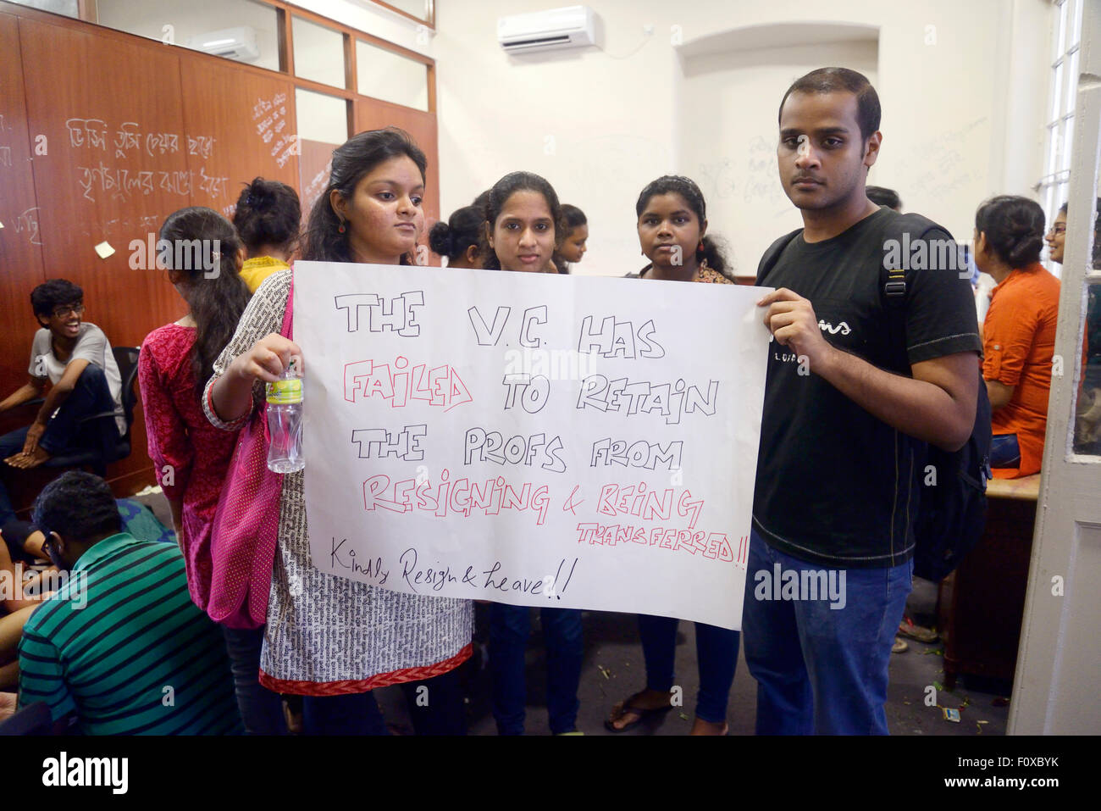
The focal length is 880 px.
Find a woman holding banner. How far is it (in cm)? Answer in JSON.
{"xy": [309, 599], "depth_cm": 146.7}
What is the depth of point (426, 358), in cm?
147.6
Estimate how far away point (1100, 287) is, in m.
1.687
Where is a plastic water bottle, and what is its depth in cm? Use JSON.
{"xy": [285, 422], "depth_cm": 147.8}
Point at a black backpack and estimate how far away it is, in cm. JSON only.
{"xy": [942, 469], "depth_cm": 145.1}
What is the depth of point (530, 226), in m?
1.923
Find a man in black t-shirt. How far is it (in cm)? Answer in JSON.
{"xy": [847, 420], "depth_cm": 141.7}
